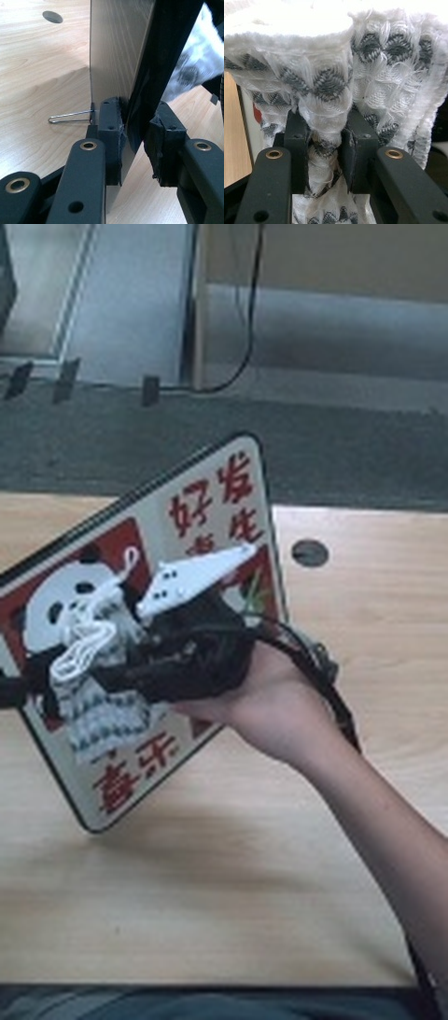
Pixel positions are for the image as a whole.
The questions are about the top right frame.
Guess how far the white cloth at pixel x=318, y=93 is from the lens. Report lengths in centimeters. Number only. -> 7.0
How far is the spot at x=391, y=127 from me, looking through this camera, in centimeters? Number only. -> 9.2
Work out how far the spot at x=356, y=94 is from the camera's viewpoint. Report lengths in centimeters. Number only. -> 8.9
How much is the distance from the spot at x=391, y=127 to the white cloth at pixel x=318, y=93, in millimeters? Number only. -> 39
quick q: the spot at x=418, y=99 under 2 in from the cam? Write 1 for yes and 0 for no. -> 0
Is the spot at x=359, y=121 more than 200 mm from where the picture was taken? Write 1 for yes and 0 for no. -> 0
